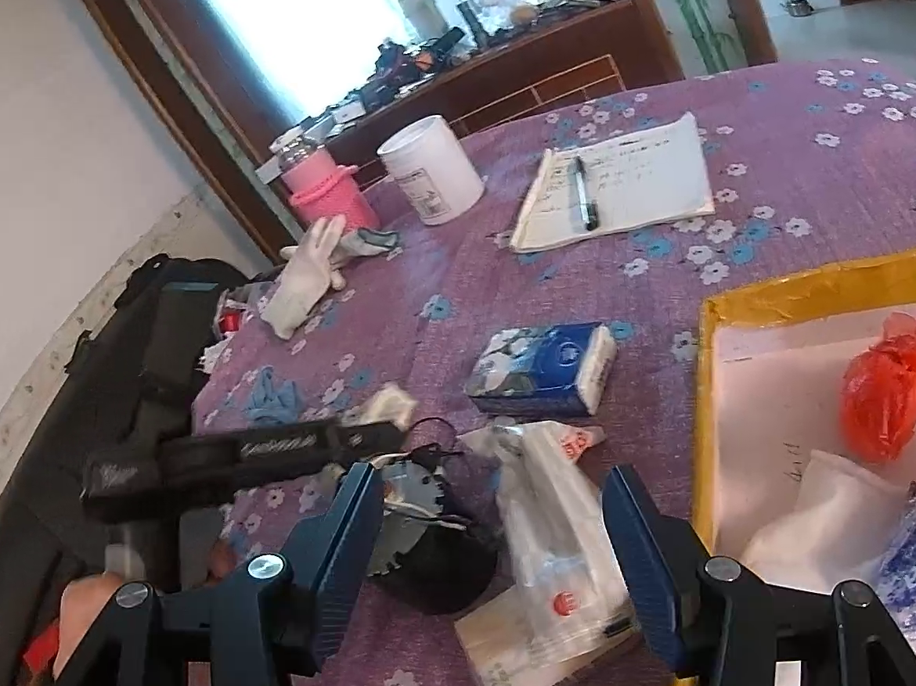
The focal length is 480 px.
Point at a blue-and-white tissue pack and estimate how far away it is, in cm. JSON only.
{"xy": [530, 370], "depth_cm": 25.7}
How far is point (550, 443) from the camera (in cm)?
18.9
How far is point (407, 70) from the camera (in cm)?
111.9
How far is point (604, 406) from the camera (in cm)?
24.8
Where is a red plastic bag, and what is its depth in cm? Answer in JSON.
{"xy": [887, 385], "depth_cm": 12.3}
